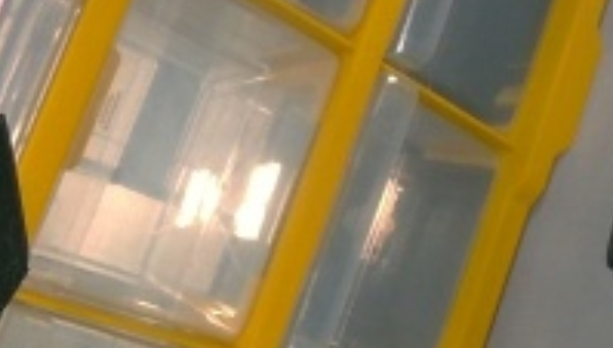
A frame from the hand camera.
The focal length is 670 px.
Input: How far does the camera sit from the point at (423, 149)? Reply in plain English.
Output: Looks like 10.8 inches.
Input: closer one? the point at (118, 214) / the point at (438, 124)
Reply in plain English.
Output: That would be the point at (118, 214).
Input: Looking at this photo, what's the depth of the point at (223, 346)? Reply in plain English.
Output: About 9.1 inches.
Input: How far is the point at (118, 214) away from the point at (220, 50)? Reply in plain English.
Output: 2.5 inches or so.
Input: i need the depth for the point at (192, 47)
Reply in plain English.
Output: I'd say 8.7 inches.
